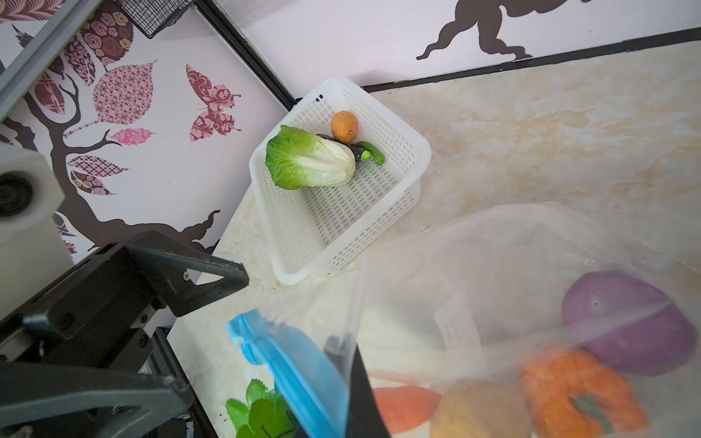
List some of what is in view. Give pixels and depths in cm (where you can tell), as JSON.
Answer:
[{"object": "pumpkin", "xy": [576, 391], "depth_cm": 19.8}, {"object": "purple onion", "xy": [625, 322]}, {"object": "eggplant", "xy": [360, 152], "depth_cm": 46.8}, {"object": "white perforated basket", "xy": [379, 212], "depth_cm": 30.1}, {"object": "blue zipper", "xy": [296, 364]}, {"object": "potato", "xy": [477, 410]}]

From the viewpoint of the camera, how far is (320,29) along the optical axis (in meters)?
0.56

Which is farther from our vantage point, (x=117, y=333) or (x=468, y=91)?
(x=468, y=91)

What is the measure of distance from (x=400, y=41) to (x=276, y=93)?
0.43 m

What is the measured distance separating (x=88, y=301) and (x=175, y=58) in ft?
2.15

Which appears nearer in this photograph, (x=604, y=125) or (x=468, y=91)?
(x=604, y=125)

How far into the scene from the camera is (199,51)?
635 millimetres

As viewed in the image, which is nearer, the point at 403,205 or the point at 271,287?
the point at 403,205

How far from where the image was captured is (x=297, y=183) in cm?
48.0

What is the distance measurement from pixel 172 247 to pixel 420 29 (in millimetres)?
530

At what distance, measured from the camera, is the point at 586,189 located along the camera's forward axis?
0.28 meters

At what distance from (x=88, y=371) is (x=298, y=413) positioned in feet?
0.34

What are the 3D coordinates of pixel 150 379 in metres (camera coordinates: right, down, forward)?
(-0.081, 0.069, 0.105)

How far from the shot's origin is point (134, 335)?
0.16 metres

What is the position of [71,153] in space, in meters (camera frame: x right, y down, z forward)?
(-0.551, -0.104, 0.502)

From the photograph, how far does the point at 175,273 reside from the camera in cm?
18.2

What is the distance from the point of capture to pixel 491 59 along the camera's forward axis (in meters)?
0.45

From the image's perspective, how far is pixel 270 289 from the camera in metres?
0.49
